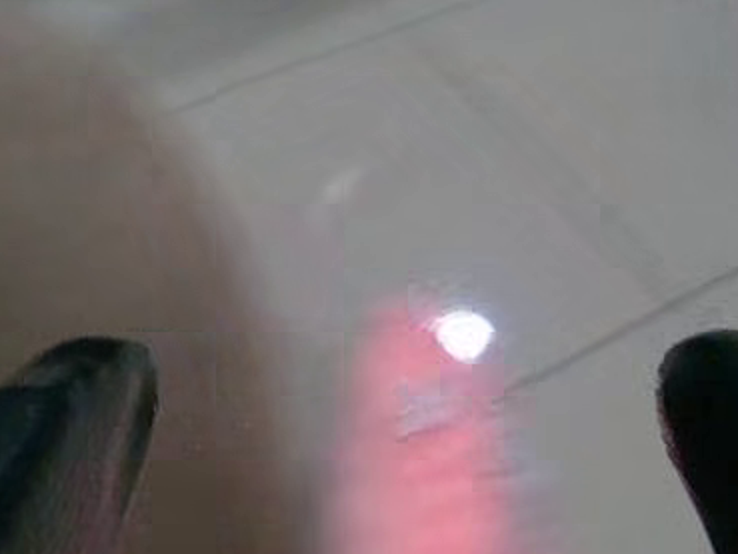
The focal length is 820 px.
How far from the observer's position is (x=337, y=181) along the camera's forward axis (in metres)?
1.067

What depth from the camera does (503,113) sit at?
1105 mm

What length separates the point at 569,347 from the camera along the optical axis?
88.7cm

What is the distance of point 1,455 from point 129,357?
32 mm

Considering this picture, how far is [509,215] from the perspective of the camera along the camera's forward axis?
0.998m

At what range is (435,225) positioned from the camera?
3.289 feet

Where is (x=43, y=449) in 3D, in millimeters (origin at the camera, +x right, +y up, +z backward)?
(-28, -15, -70)

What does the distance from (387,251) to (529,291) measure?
174 millimetres

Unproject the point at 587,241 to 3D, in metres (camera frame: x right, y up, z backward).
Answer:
(0.253, 0.041, -0.963)

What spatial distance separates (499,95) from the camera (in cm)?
112.6

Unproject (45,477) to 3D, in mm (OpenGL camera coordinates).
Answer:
(-27, -17, -69)

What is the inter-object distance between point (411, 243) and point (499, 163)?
0.165 meters

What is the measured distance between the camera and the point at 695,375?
9.5 centimetres

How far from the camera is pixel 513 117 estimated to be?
1097 mm

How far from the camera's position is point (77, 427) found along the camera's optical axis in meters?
0.077

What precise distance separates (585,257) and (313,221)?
1.083ft
